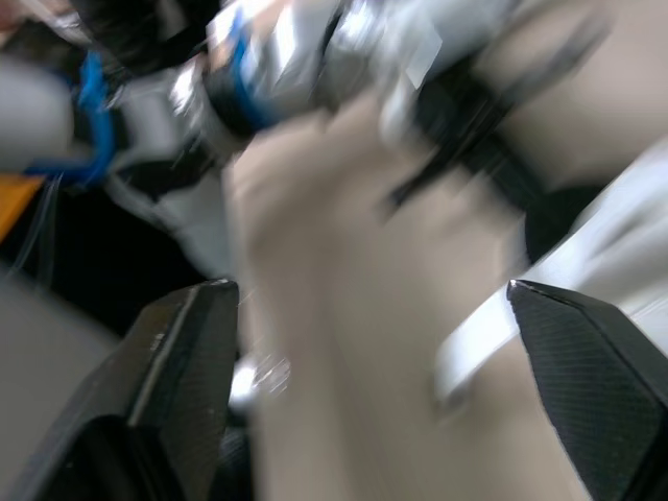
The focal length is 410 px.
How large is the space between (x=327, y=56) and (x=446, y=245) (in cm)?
13.4

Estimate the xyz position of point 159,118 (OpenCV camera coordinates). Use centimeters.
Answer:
(-12.3, -9.3, 28.4)

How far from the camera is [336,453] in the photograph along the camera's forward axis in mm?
215

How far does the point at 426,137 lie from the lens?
0.20m

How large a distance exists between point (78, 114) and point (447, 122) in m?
0.23

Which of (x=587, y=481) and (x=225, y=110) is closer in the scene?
(x=587, y=481)

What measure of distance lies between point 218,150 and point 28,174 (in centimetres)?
11.7

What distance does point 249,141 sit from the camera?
0.30 metres

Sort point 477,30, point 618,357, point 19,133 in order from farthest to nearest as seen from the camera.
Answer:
1. point 19,133
2. point 477,30
3. point 618,357

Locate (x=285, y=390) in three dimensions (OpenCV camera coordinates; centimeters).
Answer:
(-3.0, 8.6, 25.0)

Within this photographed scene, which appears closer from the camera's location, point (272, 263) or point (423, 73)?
point (423, 73)

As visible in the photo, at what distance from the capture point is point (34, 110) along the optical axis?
23.4 cm

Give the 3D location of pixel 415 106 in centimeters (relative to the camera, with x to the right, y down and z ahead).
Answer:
(3.9, -7.0, 19.7)

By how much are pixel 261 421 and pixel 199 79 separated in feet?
0.74

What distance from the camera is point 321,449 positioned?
220 millimetres

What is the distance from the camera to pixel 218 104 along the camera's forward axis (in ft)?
0.91

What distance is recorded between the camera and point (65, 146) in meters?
0.25

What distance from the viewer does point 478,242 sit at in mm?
238

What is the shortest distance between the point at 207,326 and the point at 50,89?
25.2 cm

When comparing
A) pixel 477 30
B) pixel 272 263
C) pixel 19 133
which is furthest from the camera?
pixel 272 263

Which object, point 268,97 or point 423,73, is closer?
point 423,73

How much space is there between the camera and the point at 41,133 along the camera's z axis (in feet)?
0.78

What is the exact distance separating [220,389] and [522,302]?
0.235 feet
